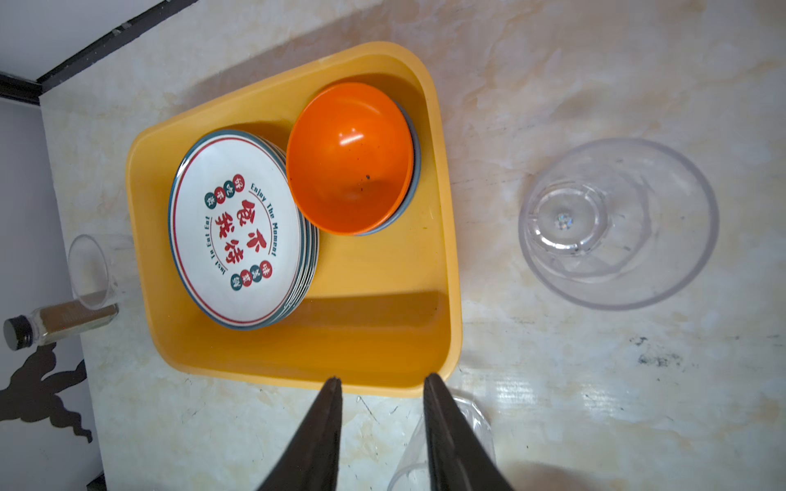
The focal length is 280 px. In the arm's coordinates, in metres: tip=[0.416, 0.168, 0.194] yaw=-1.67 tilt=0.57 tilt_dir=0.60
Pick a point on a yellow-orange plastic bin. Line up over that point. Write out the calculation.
Yellow-orange plastic bin: at (372, 329)
Where the gripper would land: (451, 281)
Gap right in the image ≈ -0.080 m
Gap up in the image ≈ -0.053 m
Image right, in the arm's axes = (cos(yaw), sin(yaw)) = (cos(-1.67), sin(-1.67)) = (-0.099, -0.995)
Image up, in the arm's axes = (-sin(yaw), cos(yaw)) = (0.995, -0.099)
Move = gap right × image right + gap up × image up = -0.080 × (-0.099, -0.995) + (-0.053) × (0.995, -0.099) = (-0.045, 0.085) m
Goal = tip + move = (0.416, 0.168) + (-0.045, 0.085) = (0.371, 0.253) m
Distance to move = √((-0.045)² + 0.085²) = 0.096 m
Already lined up (within 0.02 m)? 0.096 ≥ 0.02, so no
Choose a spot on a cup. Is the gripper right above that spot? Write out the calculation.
Cup: at (102, 256)
Where the gripper would land: (451, 281)
Gap right in the image ≈ -0.388 m
Gap up in the image ≈ 0.016 m
Image right, in the arm's axes = (cos(yaw), sin(yaw)) = (cos(-1.67), sin(-1.67)) = (-0.099, -0.995)
Image up, in the arm's axes = (-sin(yaw), cos(yaw)) = (0.995, -0.099)
Move = gap right × image right + gap up × image up = -0.388 × (-0.099, -0.995) + 0.016 × (0.995, -0.099) = (0.054, 0.384) m
Goal = tip + move = (0.416, 0.168) + (0.054, 0.384) = (0.470, 0.552) m
Distance to move = √(0.054² + 0.384²) = 0.388 m
Lined up (within 0.02 m)? 0.388 ≥ 0.02, so no
